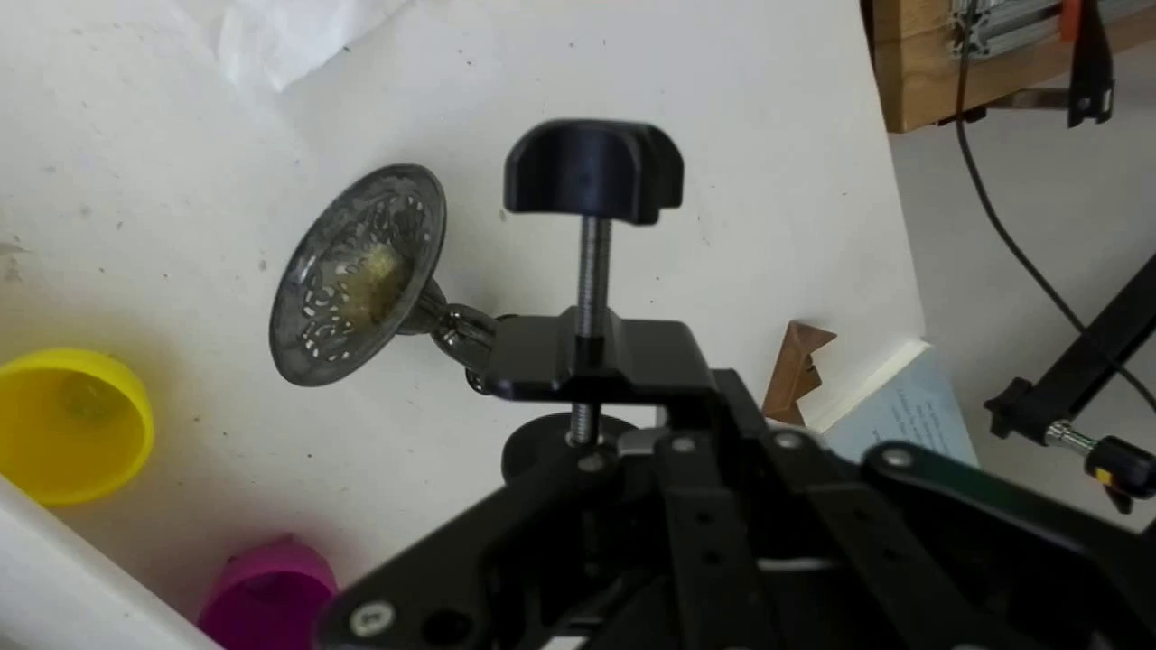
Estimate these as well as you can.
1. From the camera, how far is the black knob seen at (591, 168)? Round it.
about 13 cm
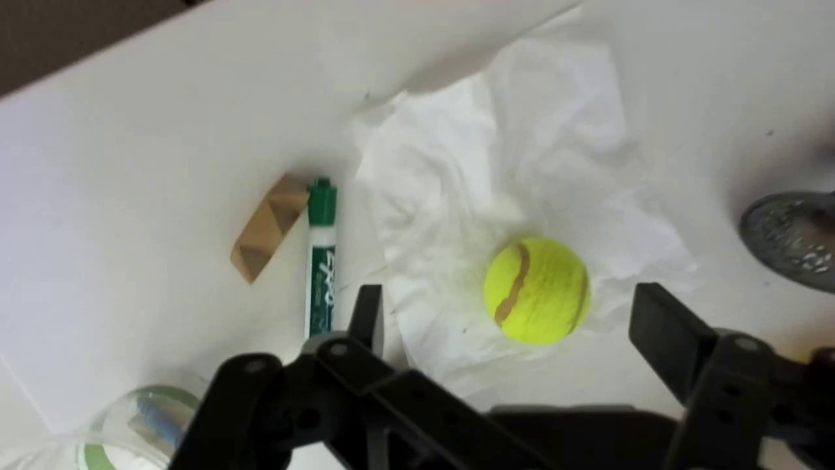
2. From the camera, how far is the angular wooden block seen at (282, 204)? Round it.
about 28 cm
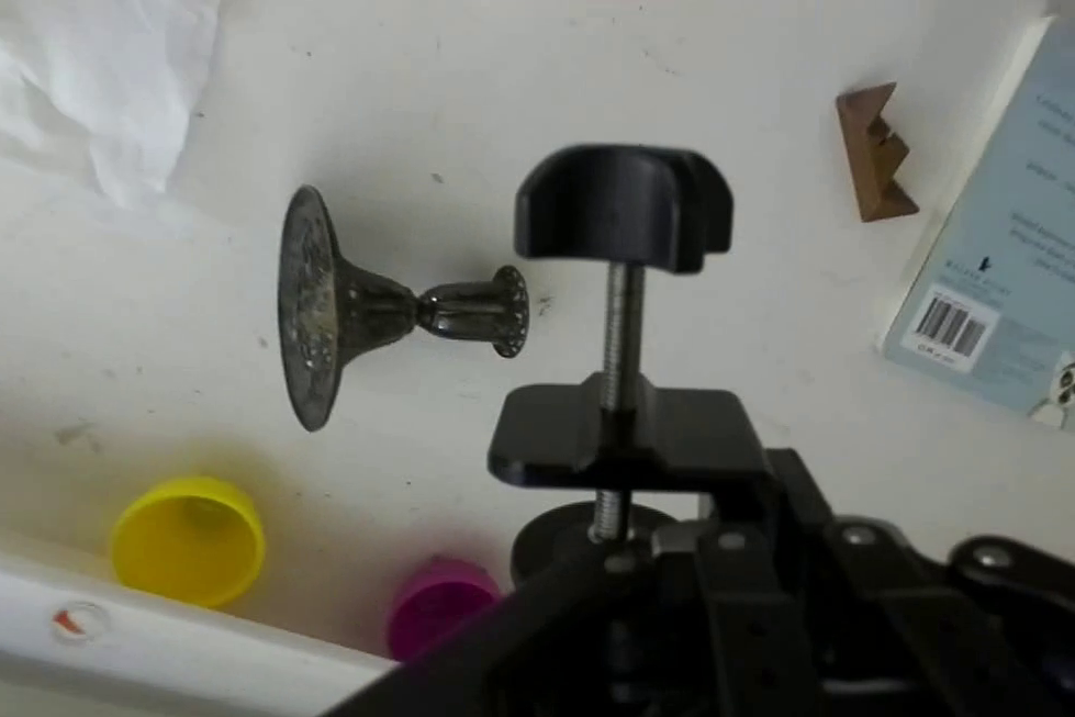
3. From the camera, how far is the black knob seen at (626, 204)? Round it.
about 13 cm
